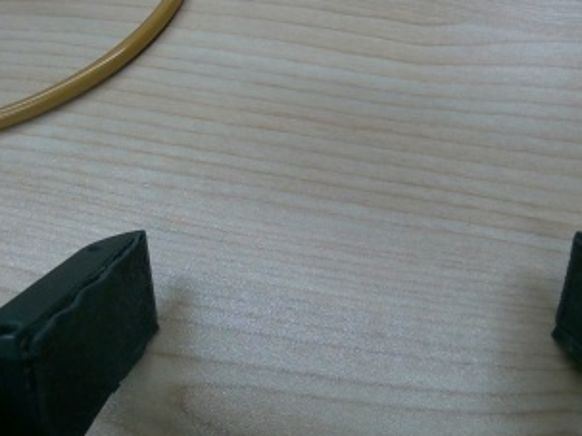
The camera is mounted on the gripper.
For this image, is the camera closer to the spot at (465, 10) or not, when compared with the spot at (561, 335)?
No.
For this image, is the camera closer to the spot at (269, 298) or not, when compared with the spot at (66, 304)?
No.
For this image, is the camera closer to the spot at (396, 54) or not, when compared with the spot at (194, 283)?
No.
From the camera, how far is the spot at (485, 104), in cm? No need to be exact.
15 cm.
